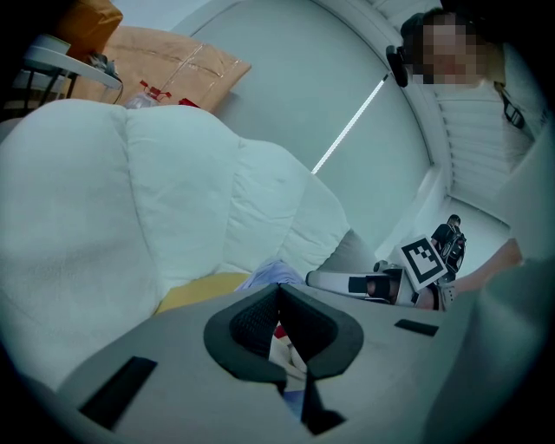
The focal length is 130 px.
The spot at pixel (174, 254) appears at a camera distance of 7.0 inches.
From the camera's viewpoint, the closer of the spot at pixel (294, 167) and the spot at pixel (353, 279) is the spot at pixel (353, 279).
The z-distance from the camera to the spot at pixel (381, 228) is 69.6 inches.
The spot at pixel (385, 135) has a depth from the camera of 46.3 inches.
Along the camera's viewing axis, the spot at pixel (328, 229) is 15.9 inches out.
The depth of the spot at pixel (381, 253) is 74.3 inches.
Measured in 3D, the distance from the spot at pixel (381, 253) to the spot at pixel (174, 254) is 103.9 inches.
